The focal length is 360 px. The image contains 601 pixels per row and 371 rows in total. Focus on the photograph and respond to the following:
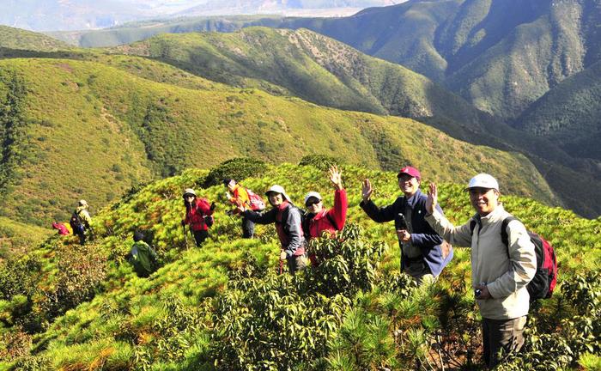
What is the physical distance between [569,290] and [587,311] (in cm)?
30

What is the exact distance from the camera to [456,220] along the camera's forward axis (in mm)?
11148

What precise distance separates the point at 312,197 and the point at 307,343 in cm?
283

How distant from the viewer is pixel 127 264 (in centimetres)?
1327

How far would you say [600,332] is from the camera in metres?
3.39

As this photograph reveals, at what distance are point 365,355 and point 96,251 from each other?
13.9 meters

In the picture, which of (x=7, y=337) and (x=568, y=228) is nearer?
(x=568, y=228)

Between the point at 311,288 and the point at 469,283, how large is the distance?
2.82 m

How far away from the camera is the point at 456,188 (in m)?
14.8

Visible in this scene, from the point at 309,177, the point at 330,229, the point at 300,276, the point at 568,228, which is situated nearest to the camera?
the point at 300,276

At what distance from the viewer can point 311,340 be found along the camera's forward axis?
3.48 m

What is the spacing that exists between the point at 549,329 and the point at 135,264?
1265 cm

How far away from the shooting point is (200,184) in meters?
22.9

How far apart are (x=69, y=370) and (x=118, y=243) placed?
10059 millimetres

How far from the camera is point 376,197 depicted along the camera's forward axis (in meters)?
14.1

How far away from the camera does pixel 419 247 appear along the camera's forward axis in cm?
520

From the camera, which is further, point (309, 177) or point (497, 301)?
point (309, 177)

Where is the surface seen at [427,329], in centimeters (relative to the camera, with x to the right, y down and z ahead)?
(153, 174, 434)

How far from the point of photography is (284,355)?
12.4 ft

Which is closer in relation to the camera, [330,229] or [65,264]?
[330,229]

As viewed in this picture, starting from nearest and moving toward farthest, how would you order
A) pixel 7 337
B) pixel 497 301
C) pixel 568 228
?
1. pixel 497 301
2. pixel 568 228
3. pixel 7 337

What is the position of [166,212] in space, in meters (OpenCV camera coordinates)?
(-6.38, 1.29, 17.14)

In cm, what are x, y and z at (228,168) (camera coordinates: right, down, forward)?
(-445, -104, 2223)
